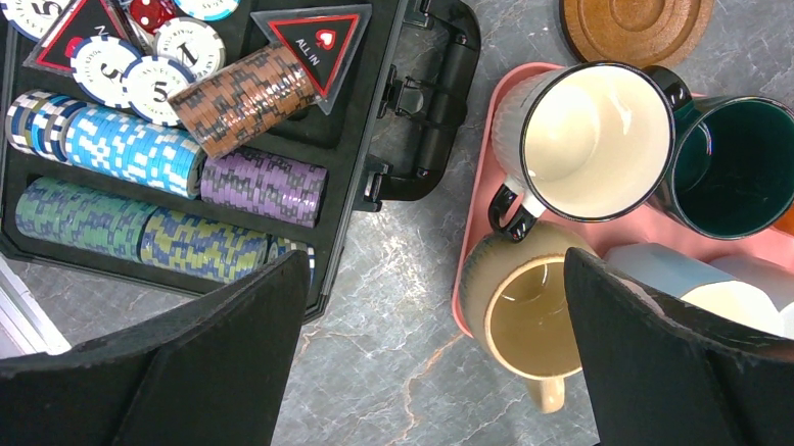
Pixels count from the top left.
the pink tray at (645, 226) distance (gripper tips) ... 269 millimetres
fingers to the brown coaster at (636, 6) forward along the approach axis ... 229 millimetres
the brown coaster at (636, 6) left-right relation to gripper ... right
